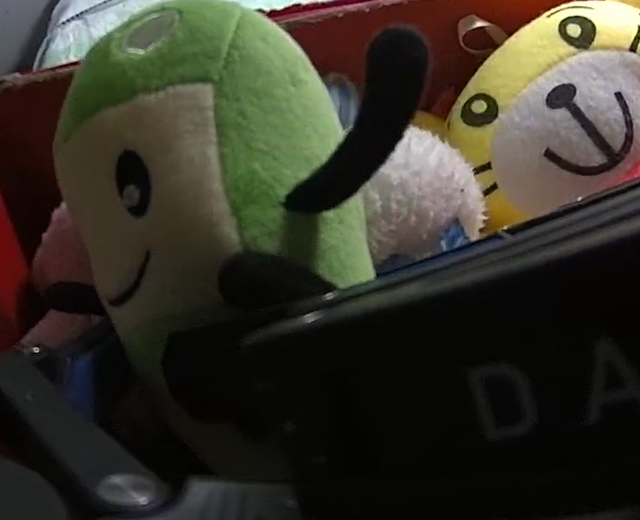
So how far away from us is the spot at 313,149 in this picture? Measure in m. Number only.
0.120
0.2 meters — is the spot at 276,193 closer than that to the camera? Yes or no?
yes
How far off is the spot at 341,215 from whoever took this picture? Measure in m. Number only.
0.122
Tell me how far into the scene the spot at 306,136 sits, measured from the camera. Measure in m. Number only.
0.120
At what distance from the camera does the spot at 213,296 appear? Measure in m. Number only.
0.111
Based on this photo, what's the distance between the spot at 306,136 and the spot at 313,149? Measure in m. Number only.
0.003
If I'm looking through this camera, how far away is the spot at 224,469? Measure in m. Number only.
0.120
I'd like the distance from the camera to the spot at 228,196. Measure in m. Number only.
0.111
